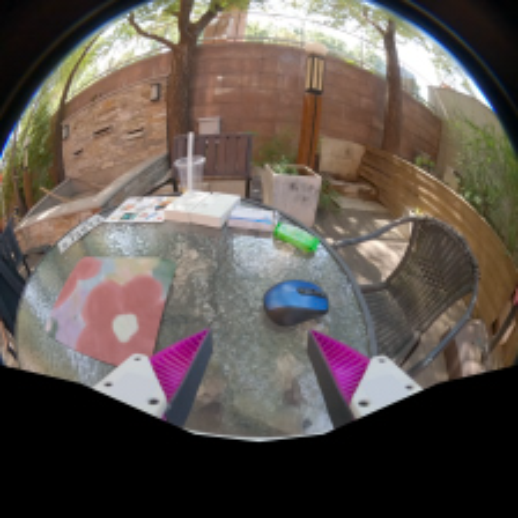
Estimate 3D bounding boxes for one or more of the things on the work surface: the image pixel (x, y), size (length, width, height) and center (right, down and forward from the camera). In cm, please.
blue computer mouse: [287, 304]; [8.5, 5.2, 3.0]; [4.9, 6.1, 26.7] cm

